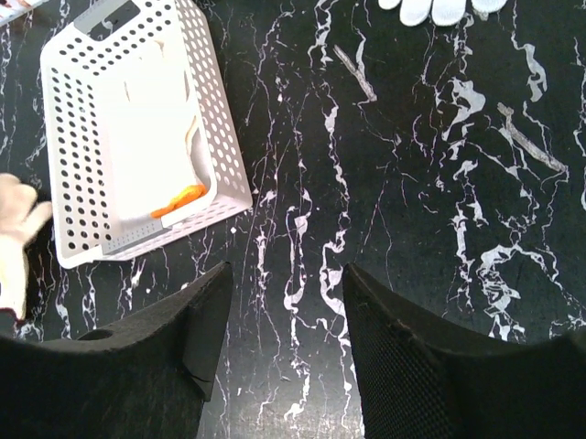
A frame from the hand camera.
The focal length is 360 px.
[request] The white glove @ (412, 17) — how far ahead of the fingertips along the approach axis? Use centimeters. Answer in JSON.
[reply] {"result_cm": 29.2}
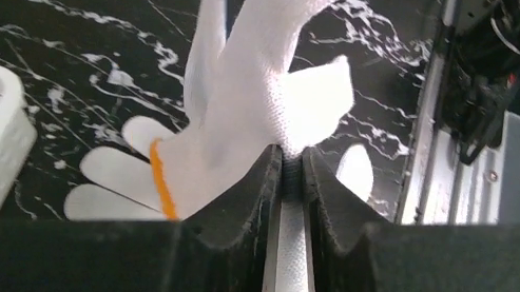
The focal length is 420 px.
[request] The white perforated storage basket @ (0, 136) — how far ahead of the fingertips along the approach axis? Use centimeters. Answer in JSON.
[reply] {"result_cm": 4.5}
